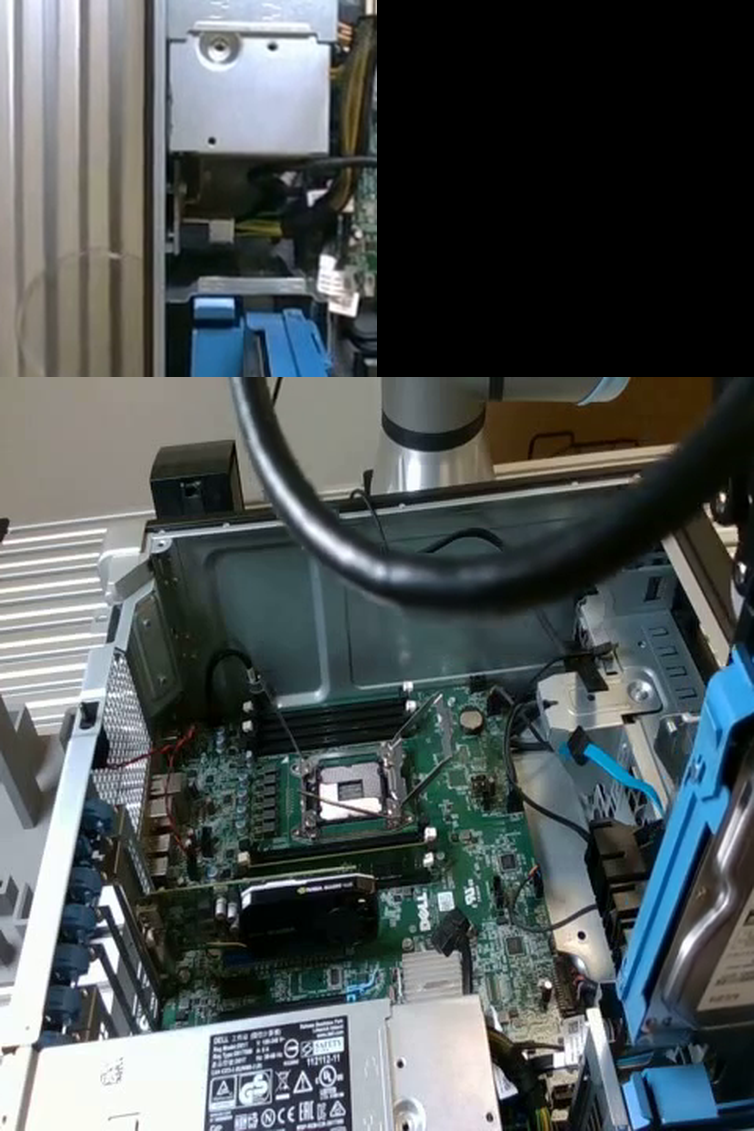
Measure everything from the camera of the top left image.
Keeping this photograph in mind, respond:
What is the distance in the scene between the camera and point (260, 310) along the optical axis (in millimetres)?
298

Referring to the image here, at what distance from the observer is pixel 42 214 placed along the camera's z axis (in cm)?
45.7

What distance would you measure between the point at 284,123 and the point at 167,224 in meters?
0.065

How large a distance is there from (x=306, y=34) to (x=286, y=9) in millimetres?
12

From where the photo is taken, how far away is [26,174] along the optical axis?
1.501ft

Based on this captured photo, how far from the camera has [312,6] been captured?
0.278 meters

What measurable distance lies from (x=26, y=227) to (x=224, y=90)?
8.63 inches

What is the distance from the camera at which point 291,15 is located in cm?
27.8

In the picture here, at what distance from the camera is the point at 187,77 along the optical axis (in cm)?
28.1

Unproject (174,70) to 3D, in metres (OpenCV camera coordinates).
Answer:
(-0.005, -0.045, 0.281)

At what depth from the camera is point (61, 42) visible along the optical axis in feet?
1.494

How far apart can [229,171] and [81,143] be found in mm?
98

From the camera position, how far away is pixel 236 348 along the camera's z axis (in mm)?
294

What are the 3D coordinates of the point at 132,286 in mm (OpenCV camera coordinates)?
(-34, 62, 453)

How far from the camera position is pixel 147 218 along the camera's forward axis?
11.03 inches

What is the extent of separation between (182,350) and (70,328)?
16.8cm

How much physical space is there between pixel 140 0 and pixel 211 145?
0.657ft

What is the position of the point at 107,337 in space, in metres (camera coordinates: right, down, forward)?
(-0.051, 0.094, 0.455)
